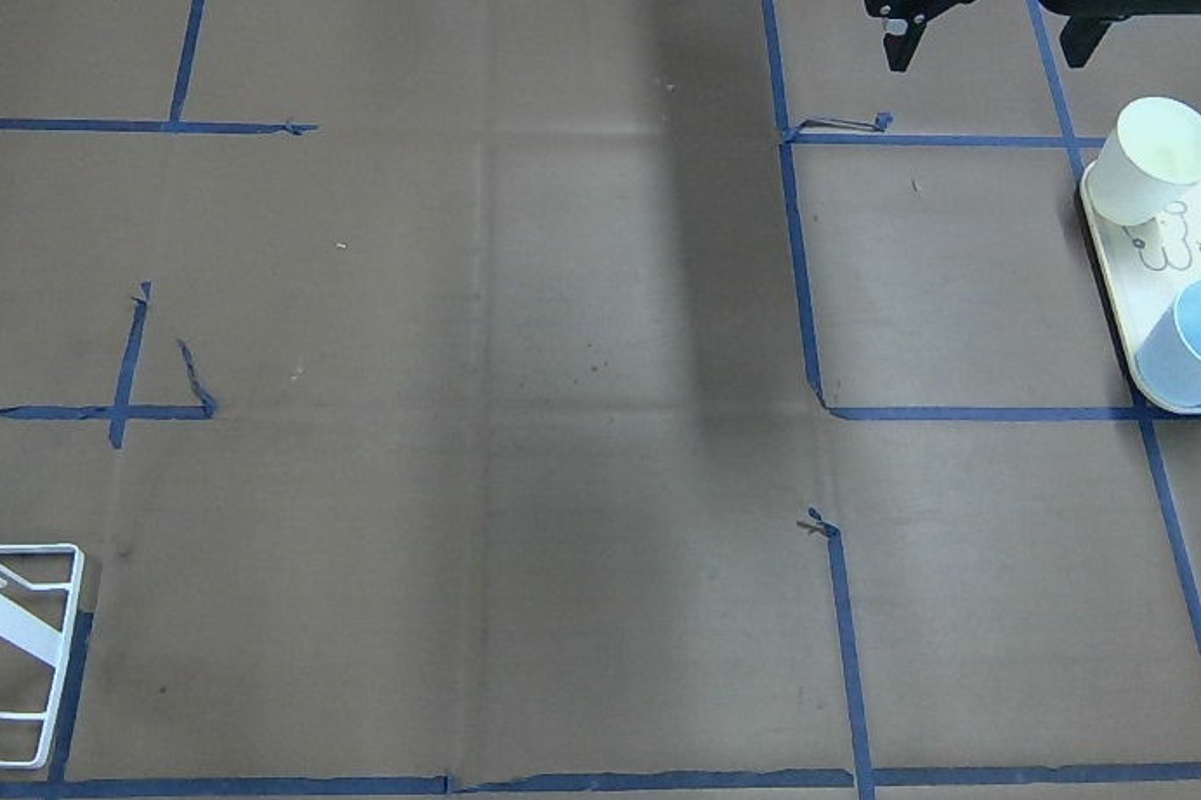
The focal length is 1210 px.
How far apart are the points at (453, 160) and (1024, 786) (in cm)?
58.6
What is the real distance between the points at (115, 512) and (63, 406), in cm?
8.9
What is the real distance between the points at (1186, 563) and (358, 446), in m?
0.57
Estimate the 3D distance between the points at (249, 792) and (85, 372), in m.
0.31
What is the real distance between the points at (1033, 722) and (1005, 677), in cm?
3.0
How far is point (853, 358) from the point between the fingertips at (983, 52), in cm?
33.5
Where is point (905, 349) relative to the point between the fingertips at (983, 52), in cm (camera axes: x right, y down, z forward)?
3.8, 17.7, 28.6
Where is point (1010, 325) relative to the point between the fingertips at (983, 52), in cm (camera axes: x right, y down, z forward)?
12.0, 16.0, 29.8
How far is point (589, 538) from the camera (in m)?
0.82
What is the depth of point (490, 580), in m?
0.80
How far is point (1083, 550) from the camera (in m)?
0.83
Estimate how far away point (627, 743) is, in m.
0.75
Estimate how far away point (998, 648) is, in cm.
79.3
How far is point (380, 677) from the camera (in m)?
0.76
